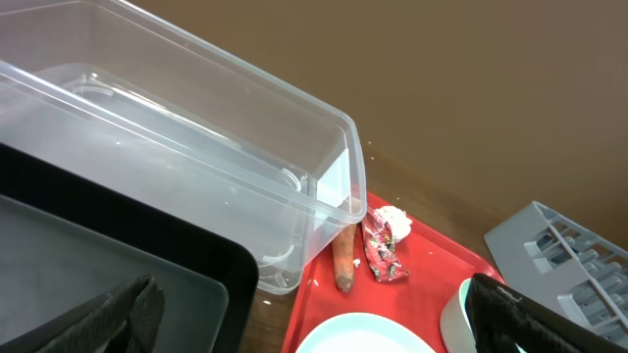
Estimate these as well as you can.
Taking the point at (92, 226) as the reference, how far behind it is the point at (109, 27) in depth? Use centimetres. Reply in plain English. It's 9.7 centimetres farther away.
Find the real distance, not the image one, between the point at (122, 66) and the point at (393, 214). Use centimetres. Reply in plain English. That's roughly 37.1 centimetres.
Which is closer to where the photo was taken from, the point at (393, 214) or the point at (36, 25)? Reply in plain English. It looks like the point at (36, 25) is nearer.
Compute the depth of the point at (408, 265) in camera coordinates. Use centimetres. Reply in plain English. Its depth is about 40.0 centimetres.
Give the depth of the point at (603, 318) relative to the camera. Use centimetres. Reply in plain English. About 37.0 centimetres.
